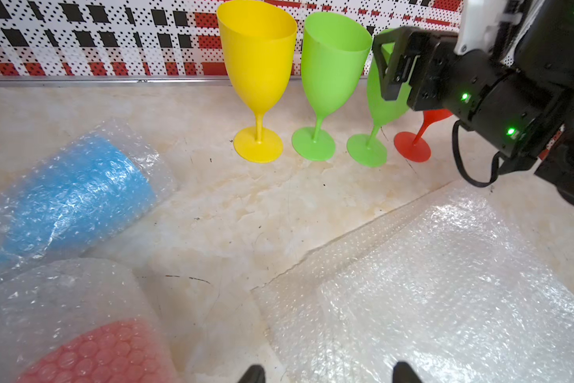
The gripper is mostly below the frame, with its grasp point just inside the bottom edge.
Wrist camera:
Question: How far do the arm's fingertips sit from the bubble wrap sheet at x=85, y=192? (Unit: centimetres) Format: JSON
Answer: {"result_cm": 27.8}

